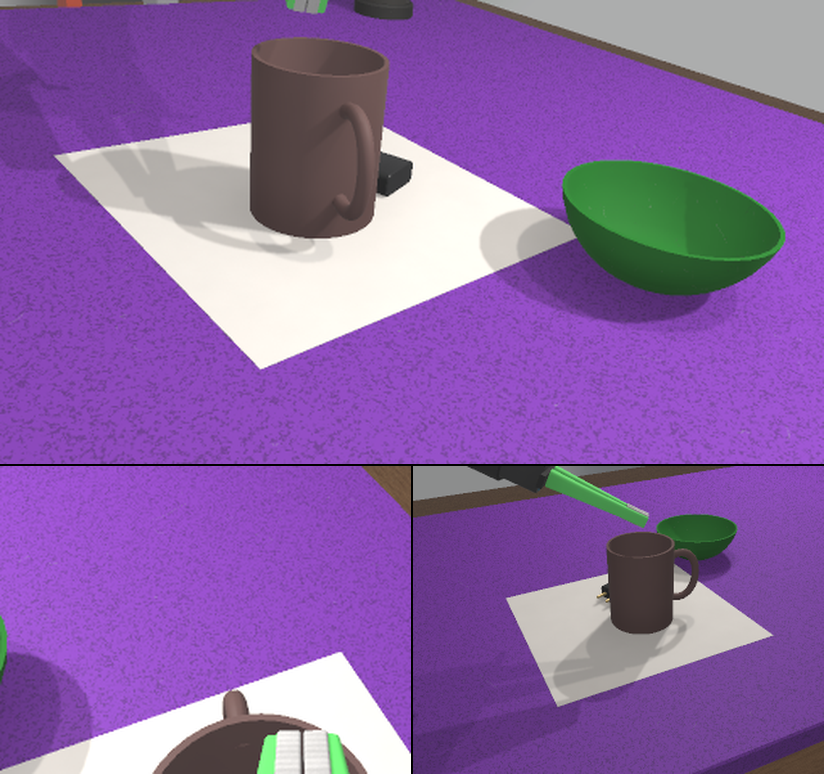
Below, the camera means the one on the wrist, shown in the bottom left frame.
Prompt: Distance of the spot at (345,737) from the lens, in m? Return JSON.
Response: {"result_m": 0.33}

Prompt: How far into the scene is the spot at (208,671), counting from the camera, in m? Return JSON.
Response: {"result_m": 0.37}

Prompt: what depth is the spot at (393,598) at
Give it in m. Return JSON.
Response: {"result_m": 0.40}

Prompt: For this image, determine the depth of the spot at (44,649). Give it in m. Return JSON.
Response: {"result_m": 0.39}

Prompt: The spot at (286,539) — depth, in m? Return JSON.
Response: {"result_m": 0.46}

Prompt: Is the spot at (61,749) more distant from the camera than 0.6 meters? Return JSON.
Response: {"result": false}

